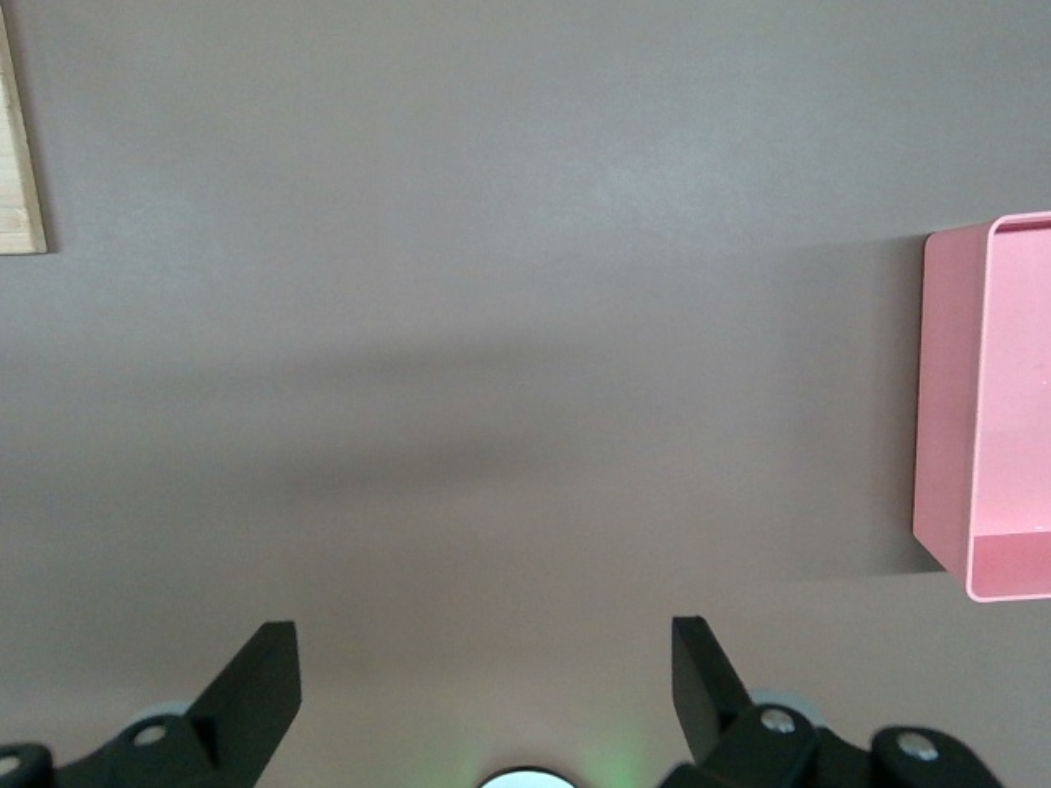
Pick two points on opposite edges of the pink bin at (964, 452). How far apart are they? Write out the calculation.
Physical span ≈ 31.5 cm
Edge pixels: (982, 224), (982, 600)
Span in the image = 600 − 224 = 376 px
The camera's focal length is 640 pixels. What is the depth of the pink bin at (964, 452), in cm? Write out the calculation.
Distance from the camera = focal length × physical span / span in the image = 640 × 31.5 / 376 = 53.6 cm
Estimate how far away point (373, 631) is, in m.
0.680
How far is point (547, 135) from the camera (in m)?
0.562
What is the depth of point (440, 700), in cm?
69.6
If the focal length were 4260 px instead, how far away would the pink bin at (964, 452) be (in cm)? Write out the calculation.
Distance from the camera = focal length × physical span / span in the image = 4260 × 31.5 / 376 = 356.9 cm
